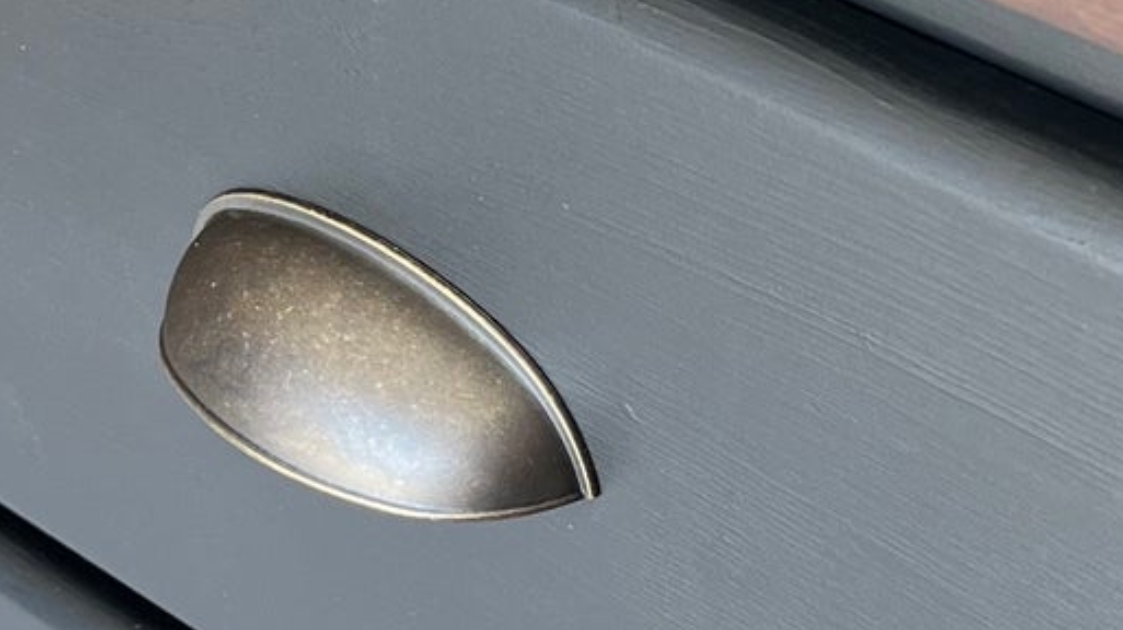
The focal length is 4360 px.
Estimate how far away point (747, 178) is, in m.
0.70
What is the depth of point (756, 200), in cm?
69.8
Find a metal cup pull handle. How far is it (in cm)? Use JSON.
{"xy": [362, 370], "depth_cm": 77.1}
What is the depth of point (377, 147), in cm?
75.9
